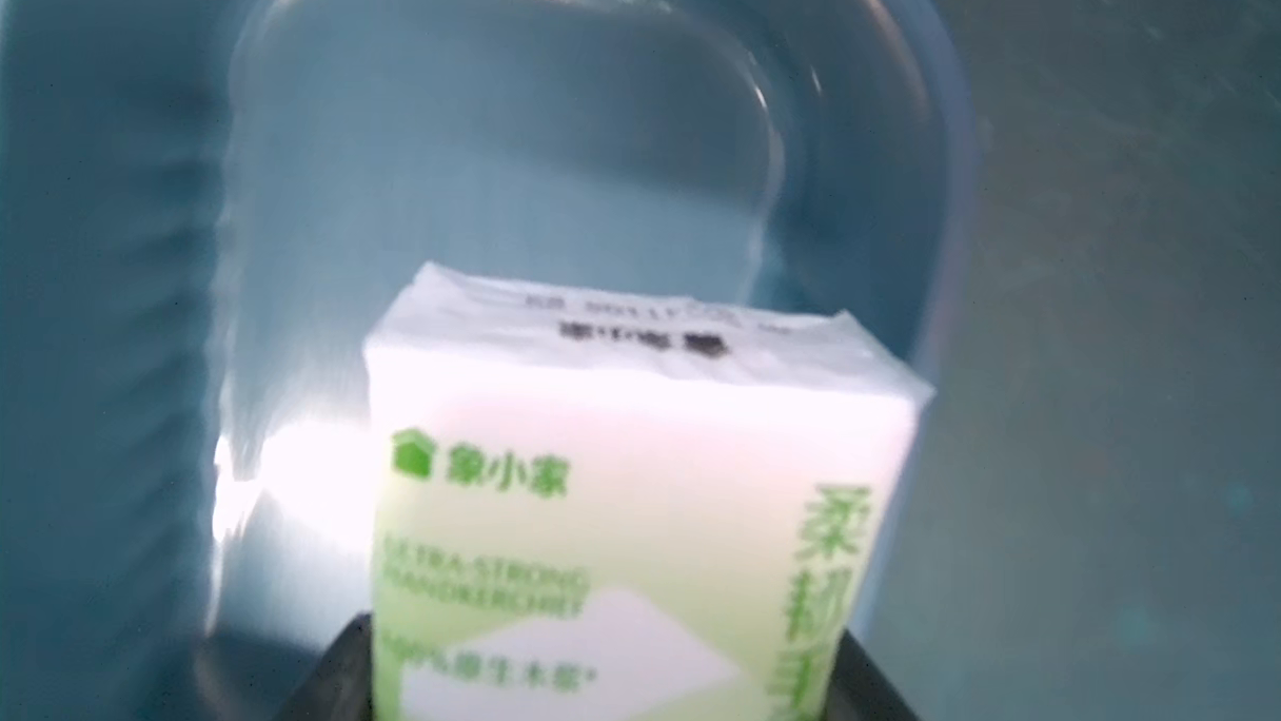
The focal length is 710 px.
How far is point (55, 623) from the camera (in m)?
0.154
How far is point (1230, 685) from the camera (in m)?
0.214
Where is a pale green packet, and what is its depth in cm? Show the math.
Pixel: (647, 456)
Edges: (373, 595), (854, 595)
Size in the image = 854 - 373 = 481 px
True size ≈ 4.6 cm
Depth = focal length · true size / size in the image = 710 · 4.6 / 481 = 6.8 cm
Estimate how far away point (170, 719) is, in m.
0.191
